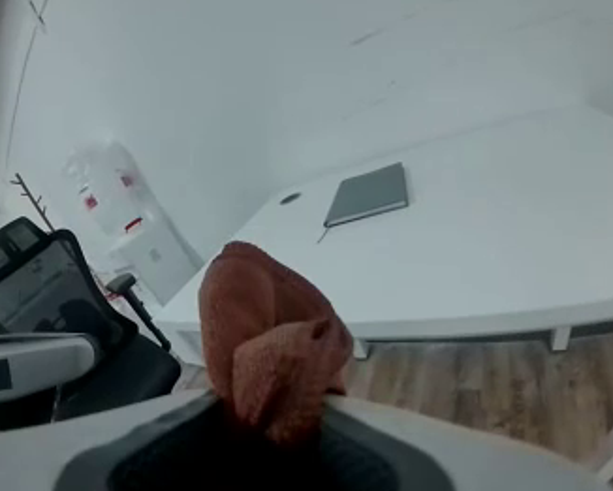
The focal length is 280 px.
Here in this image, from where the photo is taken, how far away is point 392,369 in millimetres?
1179

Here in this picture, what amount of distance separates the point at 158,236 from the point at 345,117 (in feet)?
3.510

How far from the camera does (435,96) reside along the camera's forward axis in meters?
0.691

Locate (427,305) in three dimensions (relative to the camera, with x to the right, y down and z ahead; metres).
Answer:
(0.133, 0.064, 0.304)

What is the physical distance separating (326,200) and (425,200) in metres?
0.275

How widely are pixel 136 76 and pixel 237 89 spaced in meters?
0.526

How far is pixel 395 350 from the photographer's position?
49.37 inches

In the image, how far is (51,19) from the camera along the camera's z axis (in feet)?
2.983

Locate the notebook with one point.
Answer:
(369, 192)

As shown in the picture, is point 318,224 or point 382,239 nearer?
point 382,239

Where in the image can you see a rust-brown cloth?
[264, 341]

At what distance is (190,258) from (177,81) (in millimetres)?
905

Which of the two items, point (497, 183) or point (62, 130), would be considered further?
point (62, 130)

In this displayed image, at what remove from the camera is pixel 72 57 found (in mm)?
1009

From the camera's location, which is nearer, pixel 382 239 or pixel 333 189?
pixel 382 239

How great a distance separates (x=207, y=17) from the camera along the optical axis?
75.6cm

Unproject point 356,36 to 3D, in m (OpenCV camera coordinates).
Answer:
(0.152, -0.550, 0.675)

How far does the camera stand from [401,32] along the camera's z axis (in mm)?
634

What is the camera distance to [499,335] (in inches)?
10.49
